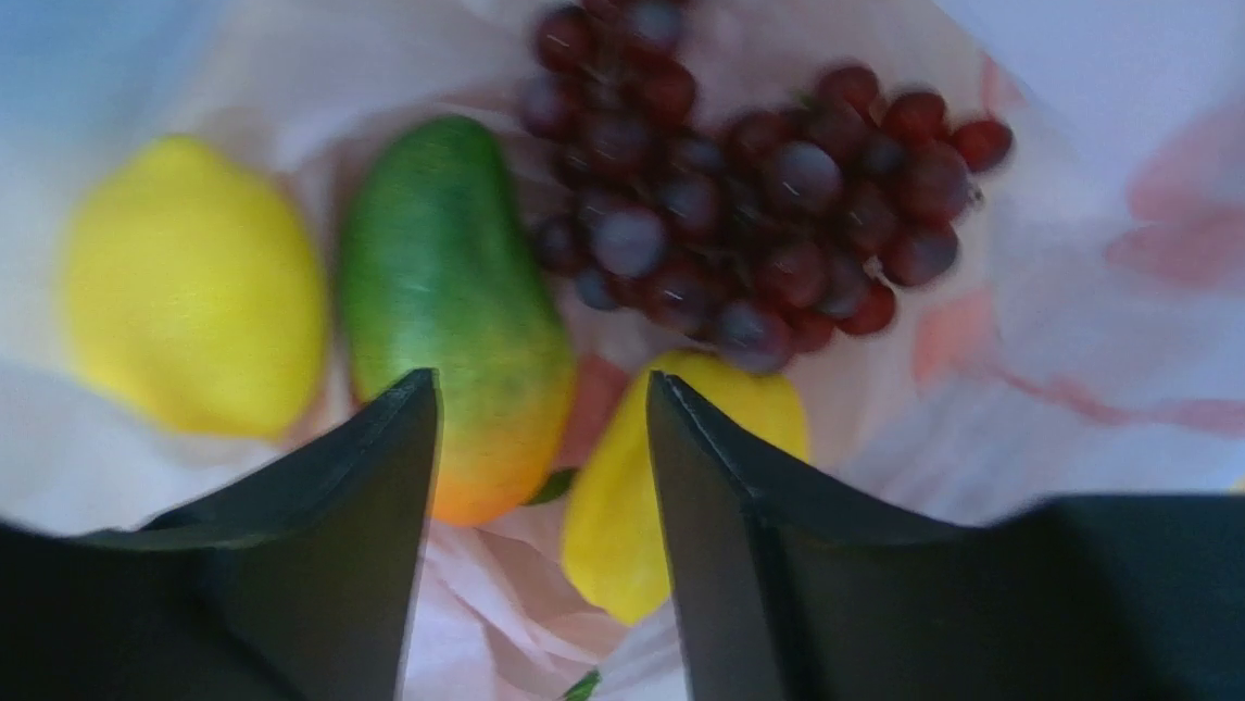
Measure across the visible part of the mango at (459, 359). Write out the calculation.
Physical span ≈ 11.1 cm
Edge pixels: (383, 153), (514, 507)
Span in the image = √((514 - 383)² + (507 - 153)²) = 377 px
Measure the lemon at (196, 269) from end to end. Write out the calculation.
Physical span ≈ 8.0 cm
Edge pixels: (182, 432), (208, 145)
Span in the image = √((208 - 182)² + (432 - 145)²) = 288 px
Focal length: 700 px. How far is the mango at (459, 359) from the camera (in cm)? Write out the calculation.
Depth = focal length × physical span / span in the image = 700 × 11.1 / 377 = 20.6 cm
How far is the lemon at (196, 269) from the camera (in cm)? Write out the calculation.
Depth = focal length × physical span / span in the image = 700 × 8.0 / 288 = 19.4 cm
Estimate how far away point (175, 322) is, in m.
0.178
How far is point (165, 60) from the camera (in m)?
0.205
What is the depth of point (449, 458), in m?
0.195
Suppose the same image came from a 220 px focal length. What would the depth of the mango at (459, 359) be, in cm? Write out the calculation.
Depth = focal length × physical span / span in the image = 220 × 11.1 / 377 = 6.5 cm
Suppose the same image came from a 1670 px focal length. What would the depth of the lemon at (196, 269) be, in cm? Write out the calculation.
Depth = focal length × physical span / span in the image = 1670 × 8.0 / 288 = 46.4 cm
